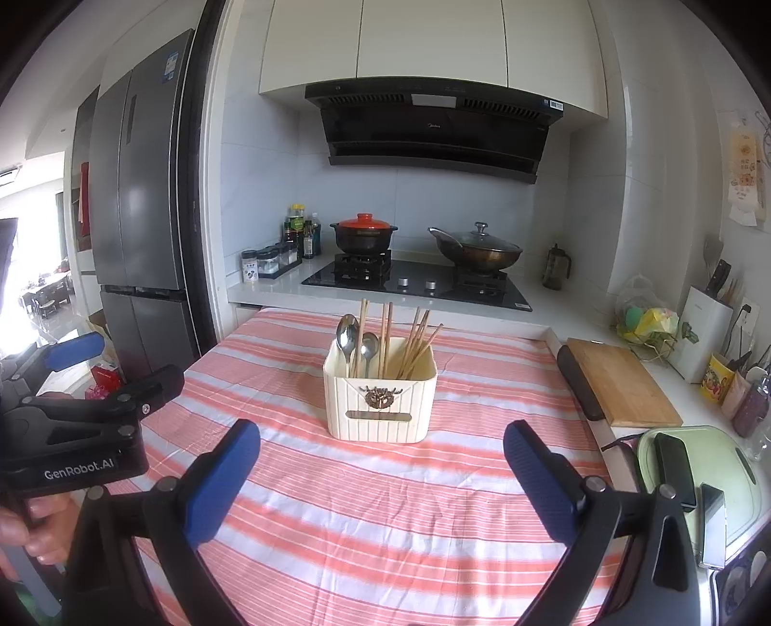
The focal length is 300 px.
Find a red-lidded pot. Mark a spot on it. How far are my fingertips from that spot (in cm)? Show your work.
Where the fingertips would meet: at (382, 414), depth ≈ 12.9 cm
Red-lidded pot: at (362, 235), depth ≈ 99.6 cm
Forward = object depth − fingertip depth = 99.6 − 12.9 = 86.7 cm
Right of the fingertips ≈ -6.3 cm
Down from the fingertips ≈ -37.6 cm
Total distance = √(forward² + right² + down²) = √(86.7² + (-6.3)² + (-37.6)²) = 94.7 cm
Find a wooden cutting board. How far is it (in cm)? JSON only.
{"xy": [630, 398], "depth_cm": 41.5}
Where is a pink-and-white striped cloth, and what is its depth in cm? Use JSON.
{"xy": [341, 533], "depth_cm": 30.4}
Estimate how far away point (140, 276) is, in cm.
91.8
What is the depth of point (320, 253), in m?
1.368
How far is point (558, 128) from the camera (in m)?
0.903
